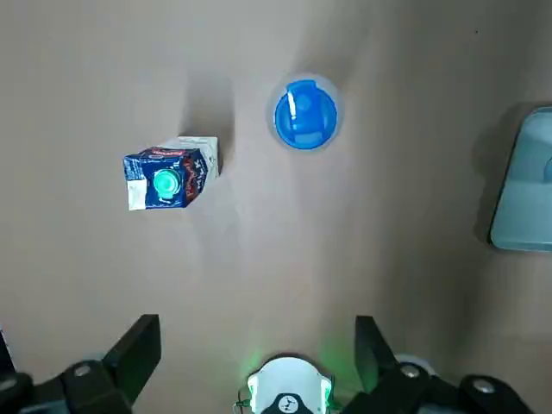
- the spot at (15, 147) depth: 0.610 m
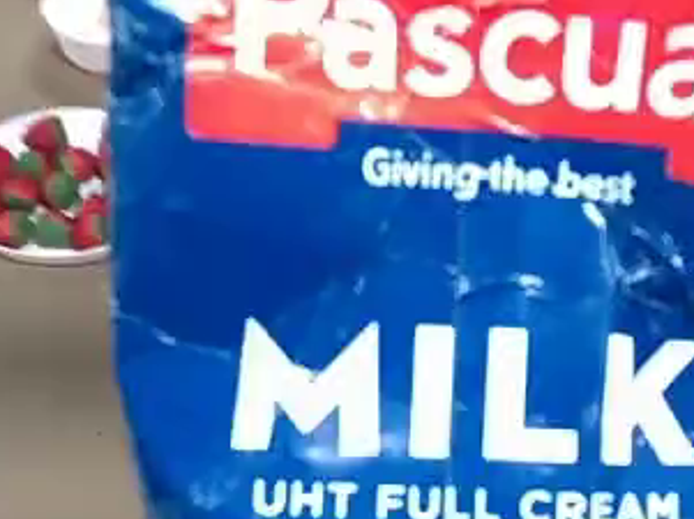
- the spot at (427, 100) depth: 0.074 m
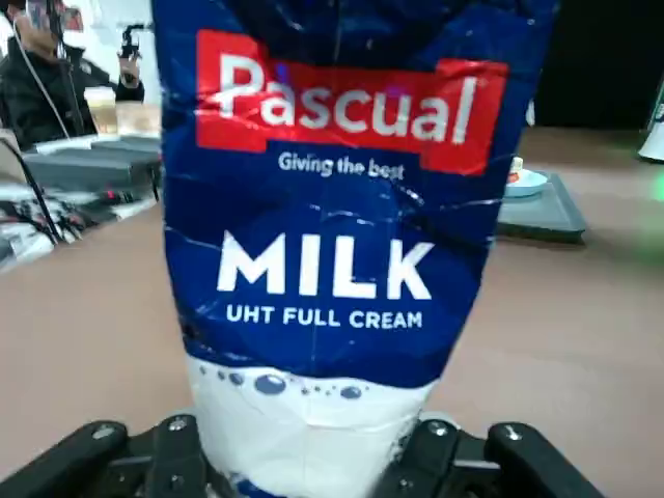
- the spot at (266, 354) depth: 0.075 m
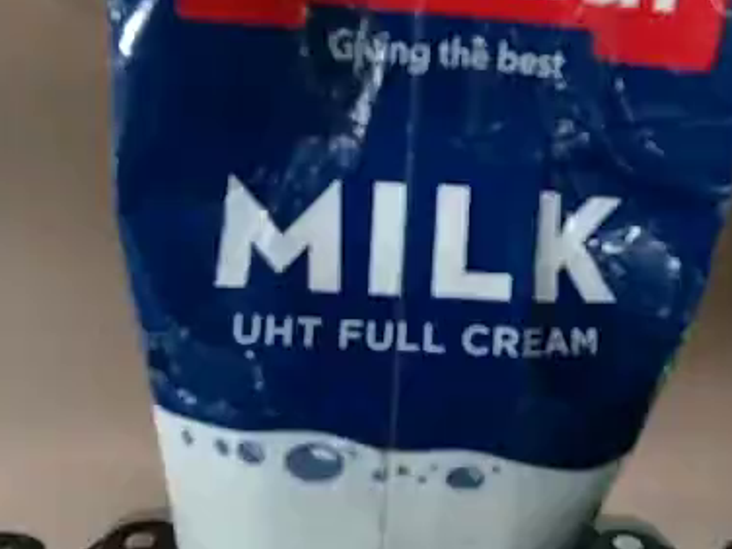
- the spot at (616, 501) depth: 0.488 m
